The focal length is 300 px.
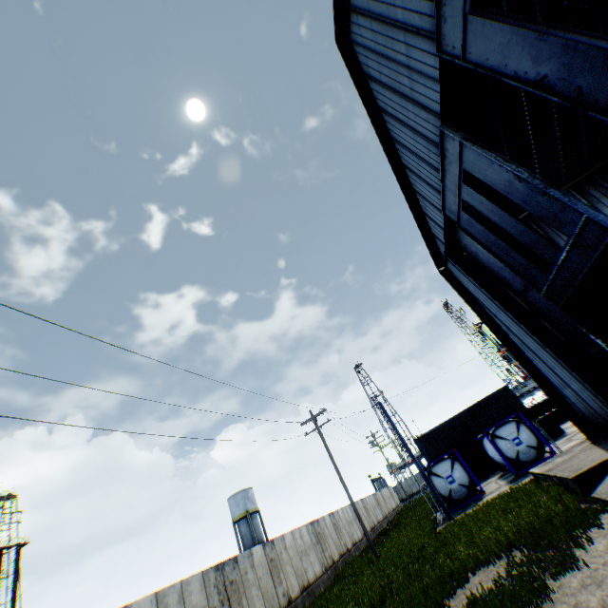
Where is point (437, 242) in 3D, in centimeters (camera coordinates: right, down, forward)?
(768, -353, 1750)

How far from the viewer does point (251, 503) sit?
46.2m

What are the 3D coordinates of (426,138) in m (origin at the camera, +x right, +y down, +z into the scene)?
(4.85, -6.59, 12.08)

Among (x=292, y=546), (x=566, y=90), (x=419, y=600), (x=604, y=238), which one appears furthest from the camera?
(x=292, y=546)

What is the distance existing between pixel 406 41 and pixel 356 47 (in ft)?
12.0

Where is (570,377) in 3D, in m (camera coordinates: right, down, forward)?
(11.80, 3.26, 13.46)

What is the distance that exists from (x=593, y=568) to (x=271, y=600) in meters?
14.7

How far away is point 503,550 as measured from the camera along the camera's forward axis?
8.91 m

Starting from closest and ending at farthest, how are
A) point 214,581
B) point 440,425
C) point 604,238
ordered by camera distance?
1. point 604,238
2. point 214,581
3. point 440,425

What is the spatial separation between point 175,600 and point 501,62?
1931cm

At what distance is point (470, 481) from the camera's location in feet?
68.3

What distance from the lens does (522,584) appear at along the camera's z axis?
6781mm

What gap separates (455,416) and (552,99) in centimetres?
3545

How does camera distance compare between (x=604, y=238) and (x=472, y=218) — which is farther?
(x=472, y=218)

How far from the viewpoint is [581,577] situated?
615cm

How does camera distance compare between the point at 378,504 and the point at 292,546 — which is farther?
the point at 378,504

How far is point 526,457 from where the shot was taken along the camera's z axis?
2019 cm

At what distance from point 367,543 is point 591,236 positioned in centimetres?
3196

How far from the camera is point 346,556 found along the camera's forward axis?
2394 cm

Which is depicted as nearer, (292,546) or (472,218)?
(472,218)

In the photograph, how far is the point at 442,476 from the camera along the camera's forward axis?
21484mm

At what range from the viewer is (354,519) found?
2994 centimetres

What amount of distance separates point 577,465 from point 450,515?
9621 mm
